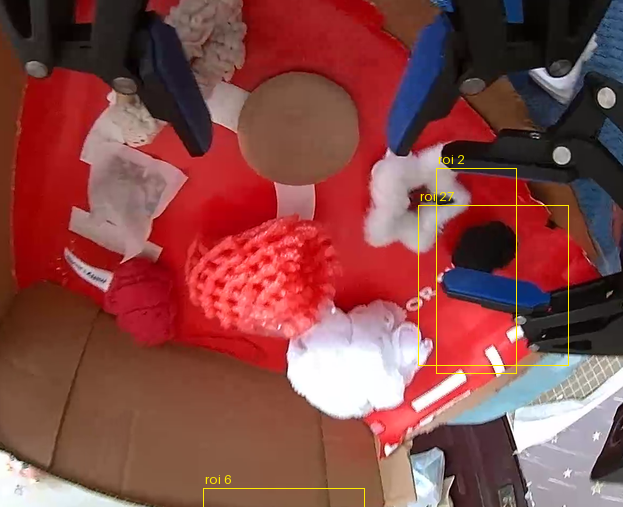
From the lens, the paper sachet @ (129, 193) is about 147 millimeters away.
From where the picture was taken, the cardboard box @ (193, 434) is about 199 millimeters away.
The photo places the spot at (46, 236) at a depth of 167 millimeters.
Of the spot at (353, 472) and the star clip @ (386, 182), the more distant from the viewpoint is the spot at (353, 472).
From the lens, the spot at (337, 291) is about 216 millimeters away.
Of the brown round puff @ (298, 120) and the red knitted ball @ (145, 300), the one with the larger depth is the red knitted ball.
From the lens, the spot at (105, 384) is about 180 millimeters away.
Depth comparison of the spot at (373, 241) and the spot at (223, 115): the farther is the spot at (373, 241).
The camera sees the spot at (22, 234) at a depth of 145 millimeters.
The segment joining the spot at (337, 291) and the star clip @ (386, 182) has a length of 94 millimeters.
